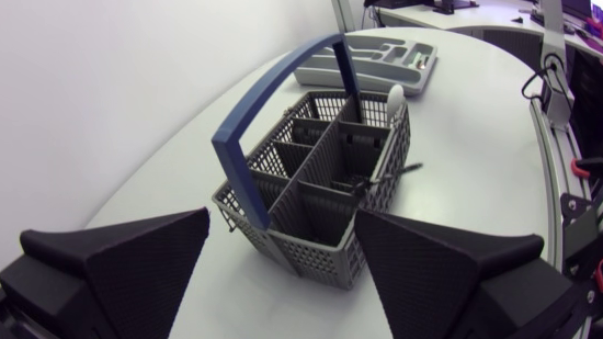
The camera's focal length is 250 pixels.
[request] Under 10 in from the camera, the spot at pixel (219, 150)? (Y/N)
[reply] Y
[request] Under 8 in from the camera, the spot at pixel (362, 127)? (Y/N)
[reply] N
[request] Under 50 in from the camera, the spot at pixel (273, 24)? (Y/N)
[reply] Y
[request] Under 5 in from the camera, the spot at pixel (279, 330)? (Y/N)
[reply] N
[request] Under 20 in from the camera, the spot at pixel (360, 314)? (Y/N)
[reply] Y
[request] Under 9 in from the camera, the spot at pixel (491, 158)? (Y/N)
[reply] N
